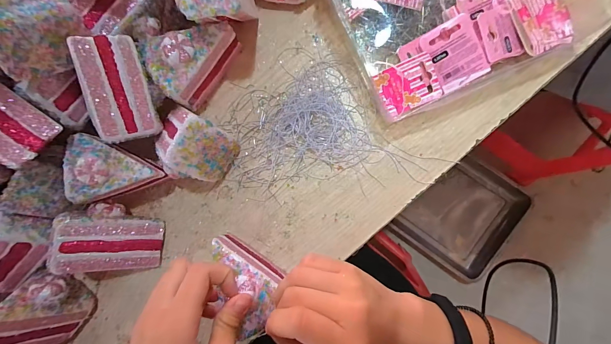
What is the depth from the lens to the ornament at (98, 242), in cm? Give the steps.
Opposite edges: (50, 239), (165, 231)
Physical span across the line of sight ~ 11.2 cm
Span in pixels = sqrt((165 - 50)**2 + (239 - 231)**2) = 115 px
Focal length ~ 290 px
Distance from the camera = focal length * physical span / span in pixels = 290 * 11.2 / 115 = 28.2 cm
